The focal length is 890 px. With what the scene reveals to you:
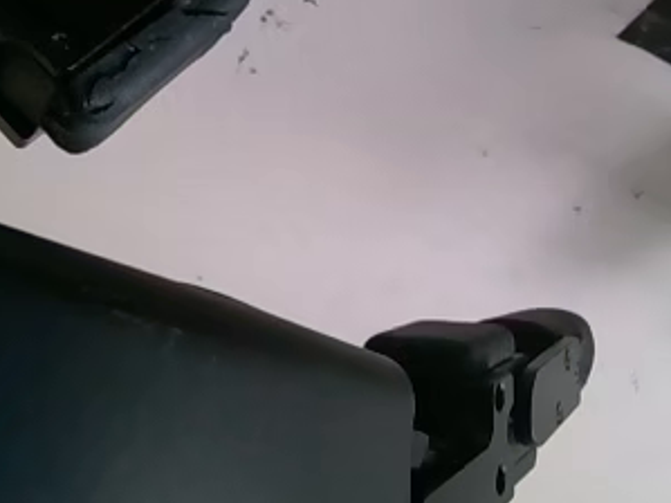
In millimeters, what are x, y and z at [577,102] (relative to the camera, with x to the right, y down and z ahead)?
(86, -53, 310)

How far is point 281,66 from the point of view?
1.076 ft

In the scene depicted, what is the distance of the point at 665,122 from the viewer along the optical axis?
12.15 inches

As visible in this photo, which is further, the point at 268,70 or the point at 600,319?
the point at 600,319

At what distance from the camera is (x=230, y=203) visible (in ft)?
1.279

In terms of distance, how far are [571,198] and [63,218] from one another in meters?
0.237

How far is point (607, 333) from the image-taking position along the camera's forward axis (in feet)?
1.301

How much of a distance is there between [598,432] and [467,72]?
221 mm

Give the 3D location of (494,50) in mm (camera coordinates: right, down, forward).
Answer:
(56, -70, 302)

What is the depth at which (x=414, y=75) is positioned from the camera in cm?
31.7

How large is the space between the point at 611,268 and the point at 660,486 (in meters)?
0.166

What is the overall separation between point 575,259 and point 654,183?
0.052m

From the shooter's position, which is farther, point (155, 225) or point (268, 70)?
point (155, 225)

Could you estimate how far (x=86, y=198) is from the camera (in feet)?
1.349

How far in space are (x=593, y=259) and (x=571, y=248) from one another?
0.036ft

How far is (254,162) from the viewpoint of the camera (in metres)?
0.369

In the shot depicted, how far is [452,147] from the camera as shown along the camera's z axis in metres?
0.339

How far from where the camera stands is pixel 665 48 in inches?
11.27

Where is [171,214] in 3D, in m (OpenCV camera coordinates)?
(-0.075, -0.017, 0.405)
